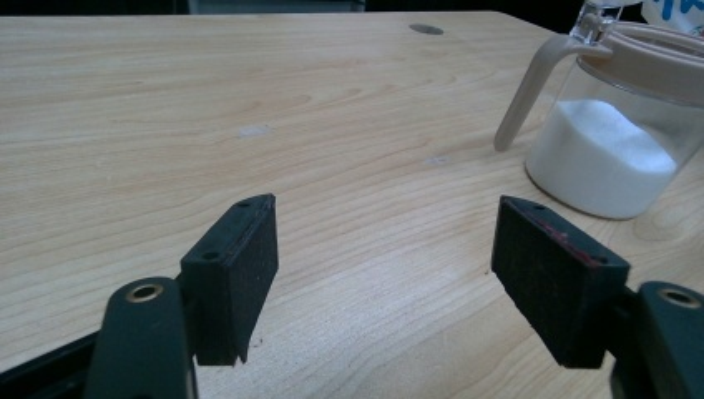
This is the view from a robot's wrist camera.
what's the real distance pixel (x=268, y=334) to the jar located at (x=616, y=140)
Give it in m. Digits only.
0.202
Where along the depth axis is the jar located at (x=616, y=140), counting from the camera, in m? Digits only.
0.194
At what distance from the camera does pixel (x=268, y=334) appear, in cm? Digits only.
13.7
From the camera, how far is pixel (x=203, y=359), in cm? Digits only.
7.1
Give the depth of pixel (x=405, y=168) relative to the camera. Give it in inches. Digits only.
9.2
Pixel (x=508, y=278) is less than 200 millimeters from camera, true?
Yep
